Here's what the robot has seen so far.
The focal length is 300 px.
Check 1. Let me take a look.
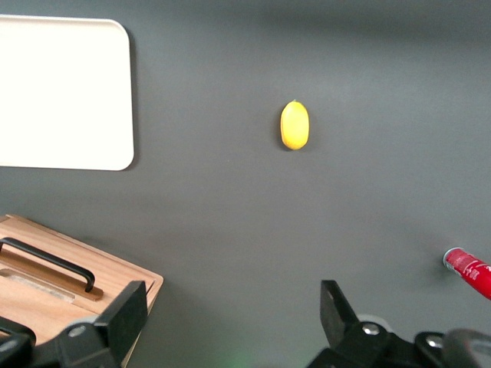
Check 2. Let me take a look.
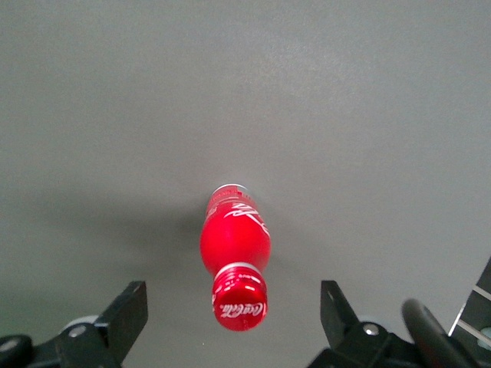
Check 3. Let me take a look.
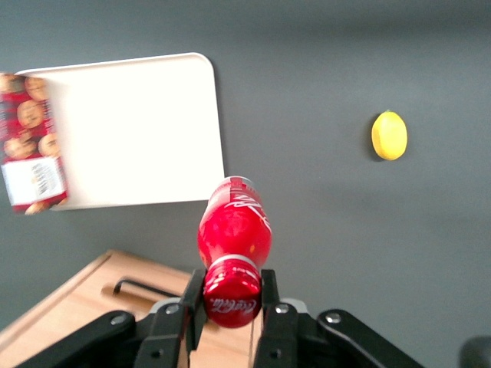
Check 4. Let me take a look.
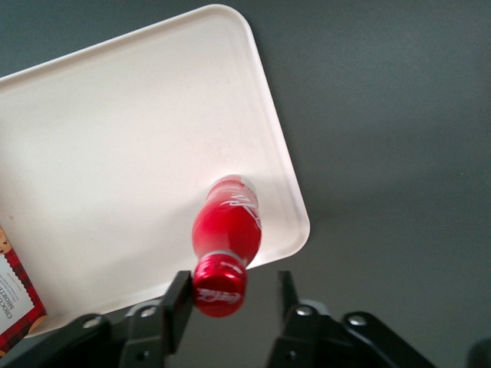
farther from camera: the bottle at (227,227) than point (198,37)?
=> No
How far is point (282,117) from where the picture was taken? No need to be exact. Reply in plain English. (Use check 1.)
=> Close to 512 mm.
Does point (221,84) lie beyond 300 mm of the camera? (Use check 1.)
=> Yes
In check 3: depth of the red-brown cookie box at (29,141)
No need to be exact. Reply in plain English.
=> Looks like 466 mm.
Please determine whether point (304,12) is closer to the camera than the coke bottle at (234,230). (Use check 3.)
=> No
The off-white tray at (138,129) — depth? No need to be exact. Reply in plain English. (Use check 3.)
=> Around 525 mm.
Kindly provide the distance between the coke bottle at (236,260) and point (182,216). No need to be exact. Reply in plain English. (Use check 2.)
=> ~156 mm
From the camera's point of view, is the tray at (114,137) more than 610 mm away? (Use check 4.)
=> No
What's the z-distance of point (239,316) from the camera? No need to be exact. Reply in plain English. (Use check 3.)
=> Point (239,316) sits about 133 mm away.
